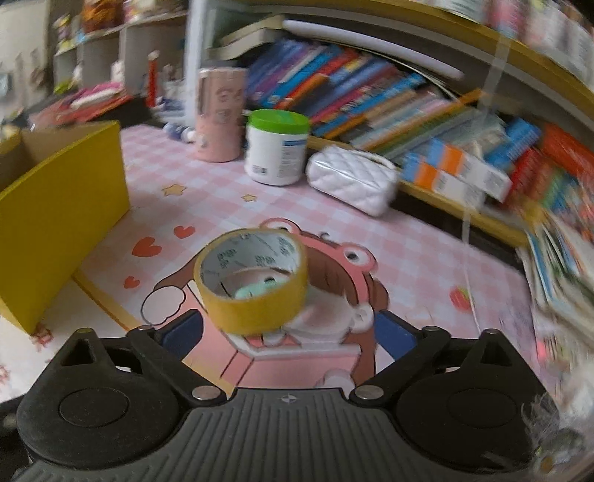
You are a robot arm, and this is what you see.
What's the actual width across the tape roll seen at (242, 251)? Roughly is fine.
=> roughly 0.08m
Distance of the green-lidded white jar seen at (277, 134) from the lens? Roughly is fine.
=> roughly 0.36m
Which is farther from the spot the photo was taken from, the tape roll seen at (242, 251) or the white quilted purse seen at (364, 180)?
=> the white quilted purse
